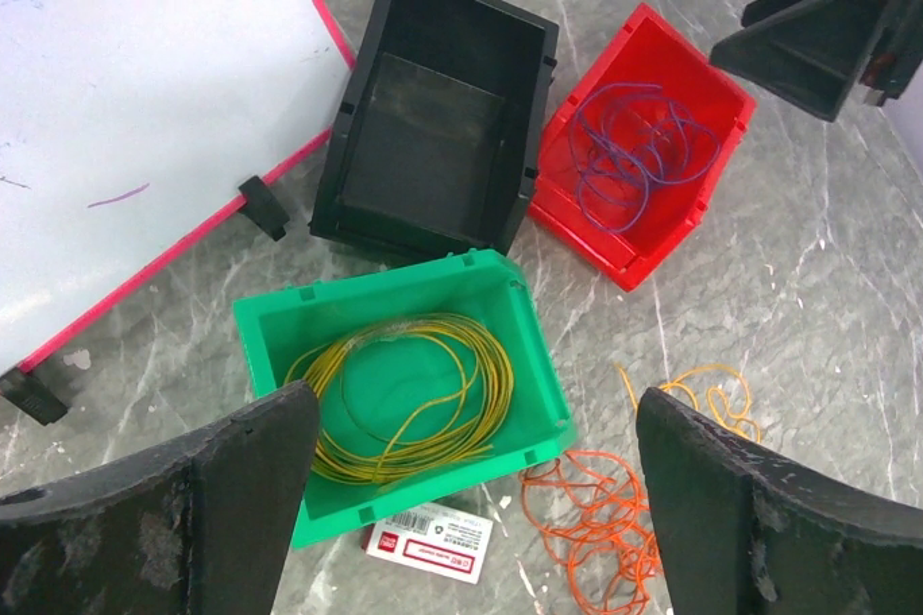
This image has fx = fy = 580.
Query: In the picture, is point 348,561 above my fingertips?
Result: no
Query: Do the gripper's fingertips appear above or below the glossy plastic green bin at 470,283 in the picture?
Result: below
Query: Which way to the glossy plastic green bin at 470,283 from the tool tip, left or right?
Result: left
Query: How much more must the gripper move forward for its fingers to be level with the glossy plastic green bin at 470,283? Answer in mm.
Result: 162
